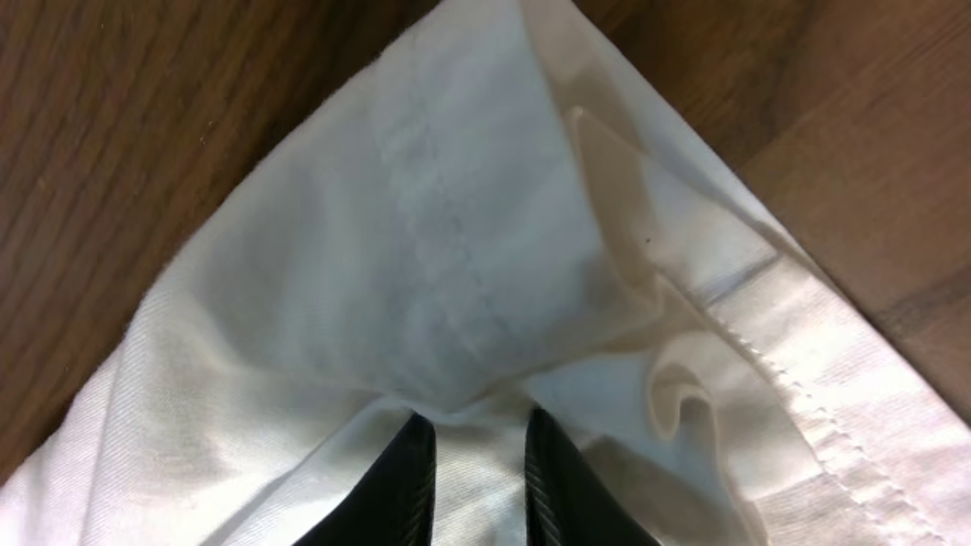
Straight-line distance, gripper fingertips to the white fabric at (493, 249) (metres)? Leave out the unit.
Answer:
0.04
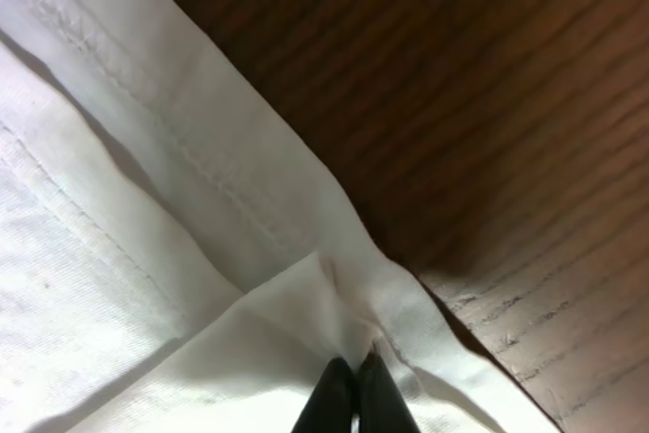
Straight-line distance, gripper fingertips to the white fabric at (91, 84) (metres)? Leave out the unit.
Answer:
0.08
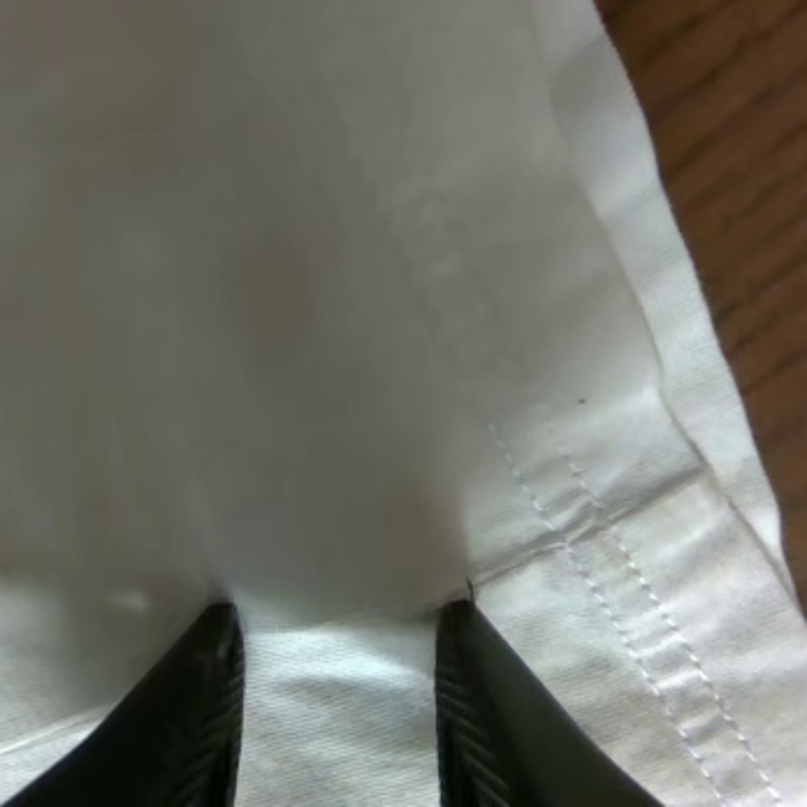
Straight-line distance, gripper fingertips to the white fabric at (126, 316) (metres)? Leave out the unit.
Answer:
0.05
